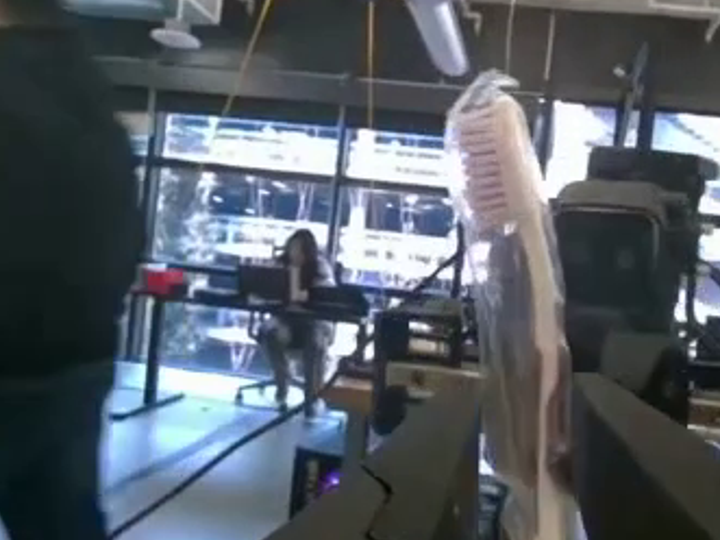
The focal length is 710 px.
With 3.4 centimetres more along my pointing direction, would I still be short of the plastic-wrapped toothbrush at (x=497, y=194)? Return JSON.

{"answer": true}

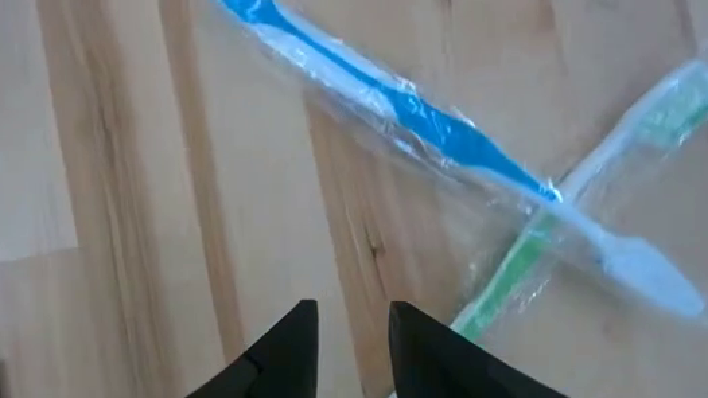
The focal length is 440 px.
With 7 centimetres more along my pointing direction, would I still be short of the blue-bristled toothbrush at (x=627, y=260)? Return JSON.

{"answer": false}

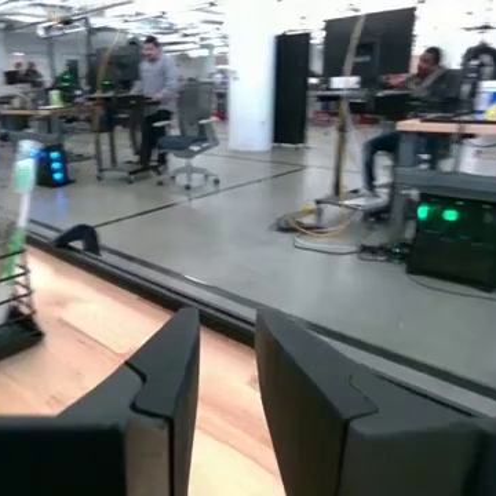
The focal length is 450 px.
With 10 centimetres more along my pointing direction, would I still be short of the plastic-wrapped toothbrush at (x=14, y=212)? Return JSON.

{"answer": true}

